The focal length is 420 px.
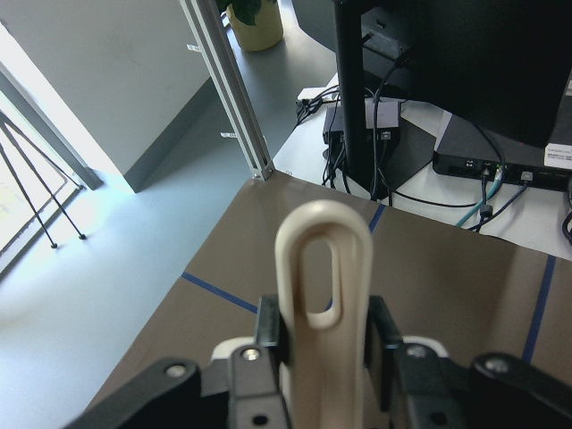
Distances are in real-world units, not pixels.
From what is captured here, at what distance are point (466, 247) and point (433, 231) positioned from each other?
0.05 m

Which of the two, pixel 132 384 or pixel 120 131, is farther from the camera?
pixel 120 131

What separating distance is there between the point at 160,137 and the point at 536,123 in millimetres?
1661

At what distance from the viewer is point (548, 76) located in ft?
1.55

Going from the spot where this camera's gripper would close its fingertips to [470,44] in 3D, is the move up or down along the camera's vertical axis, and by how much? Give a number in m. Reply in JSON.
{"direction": "up", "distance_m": 0.250}

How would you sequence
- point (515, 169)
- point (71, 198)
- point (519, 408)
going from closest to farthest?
point (519, 408), point (515, 169), point (71, 198)

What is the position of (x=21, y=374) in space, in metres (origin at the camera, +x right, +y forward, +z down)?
(-0.944, 1.445, 0.559)

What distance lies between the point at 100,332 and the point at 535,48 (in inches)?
60.10

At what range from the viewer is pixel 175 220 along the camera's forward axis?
1723 millimetres

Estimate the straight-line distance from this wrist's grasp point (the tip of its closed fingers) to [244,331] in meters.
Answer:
0.44

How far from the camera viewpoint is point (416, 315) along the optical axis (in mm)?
541

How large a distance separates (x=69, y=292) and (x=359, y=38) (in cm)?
151.1

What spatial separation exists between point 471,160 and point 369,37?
0.867 ft

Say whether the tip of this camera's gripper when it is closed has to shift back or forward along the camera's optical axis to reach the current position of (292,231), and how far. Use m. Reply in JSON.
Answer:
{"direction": "back", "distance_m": 0.029}

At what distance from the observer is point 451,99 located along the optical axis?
619mm

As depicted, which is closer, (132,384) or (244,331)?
(132,384)

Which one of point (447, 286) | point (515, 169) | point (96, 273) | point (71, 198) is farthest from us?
point (71, 198)

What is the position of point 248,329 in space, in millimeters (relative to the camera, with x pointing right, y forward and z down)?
(-61, 578, 160)

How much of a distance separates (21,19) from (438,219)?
4.433 ft

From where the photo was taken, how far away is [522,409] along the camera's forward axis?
0.308 feet

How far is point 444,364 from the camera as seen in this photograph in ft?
0.34

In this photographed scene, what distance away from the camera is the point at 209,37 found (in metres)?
0.51

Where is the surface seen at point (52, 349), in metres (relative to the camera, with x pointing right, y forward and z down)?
(-0.858, 1.483, 0.484)

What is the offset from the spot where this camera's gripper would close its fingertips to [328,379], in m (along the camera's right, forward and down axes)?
(0.002, 0.001, 0.025)

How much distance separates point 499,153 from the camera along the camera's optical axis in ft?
2.27

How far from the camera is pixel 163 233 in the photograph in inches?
66.68
